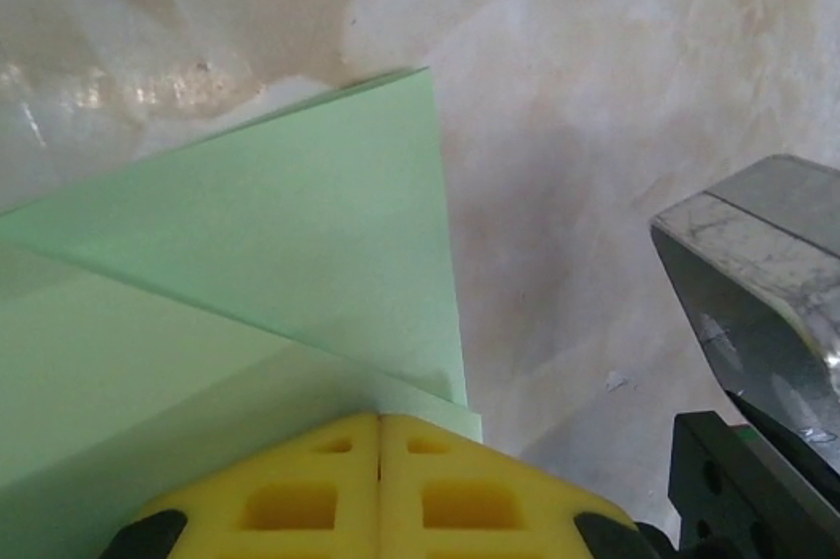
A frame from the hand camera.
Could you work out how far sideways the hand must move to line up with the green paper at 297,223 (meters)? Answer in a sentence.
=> To line the gripper up with the green paper at 297,223, it needs to move 0.010 m left.
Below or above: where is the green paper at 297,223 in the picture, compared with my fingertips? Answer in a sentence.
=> In the picture, the green paper at 297,223 is above the fingertips.
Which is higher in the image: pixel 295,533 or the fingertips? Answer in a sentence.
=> In the image, the fingertips appear higher than pixel 295,533.
